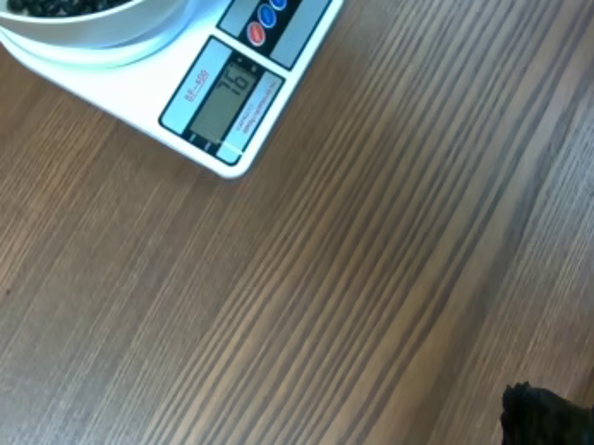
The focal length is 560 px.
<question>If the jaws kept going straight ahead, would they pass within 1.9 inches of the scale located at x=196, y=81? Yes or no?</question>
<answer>Yes.</answer>
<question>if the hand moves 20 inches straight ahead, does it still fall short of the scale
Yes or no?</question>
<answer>No.</answer>
